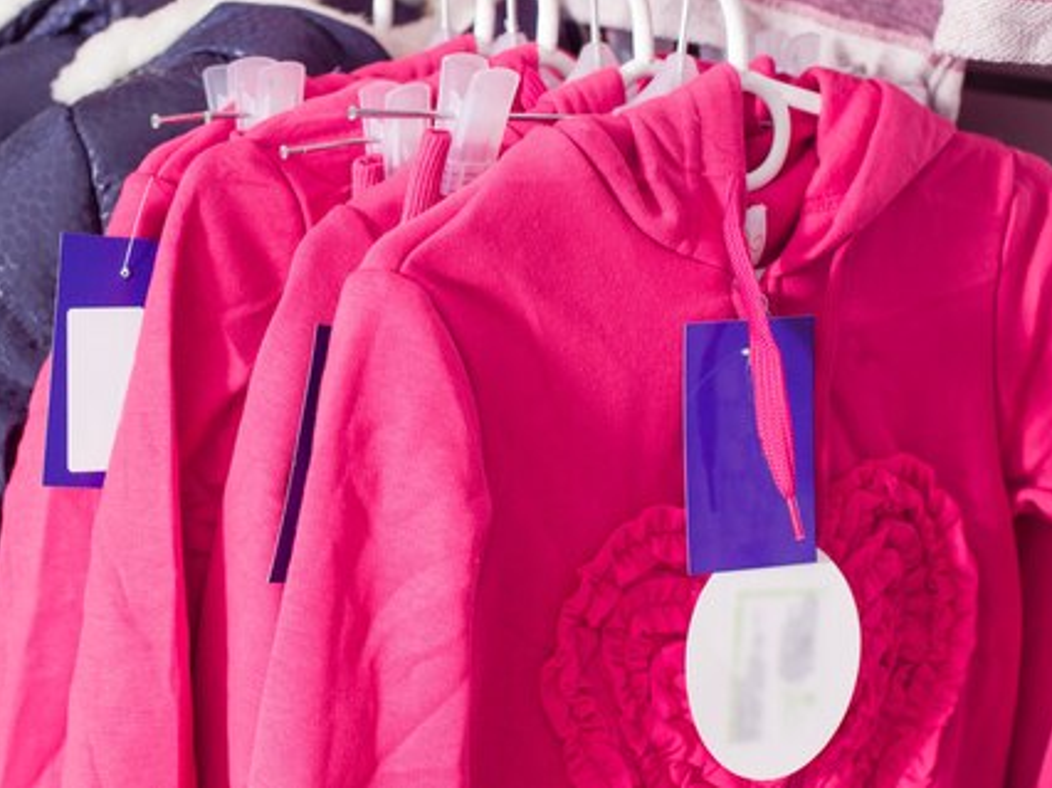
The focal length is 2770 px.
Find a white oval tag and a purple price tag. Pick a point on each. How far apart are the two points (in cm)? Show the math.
White oval tag: at (771, 665), depth ≈ 98.9 cm
Purple price tag: at (300, 458), depth ≈ 92.5 cm
Offset across the image ≈ 18.4 cm
Depth offset = 98.9 - 92.5 = 6.4 cm
Distance = √(offset across the image² + depth offset²) = √(18.4² + 6.4²) = 19.5 cm
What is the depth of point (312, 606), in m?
0.903
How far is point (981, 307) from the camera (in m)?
1.030
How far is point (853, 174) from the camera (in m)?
0.982
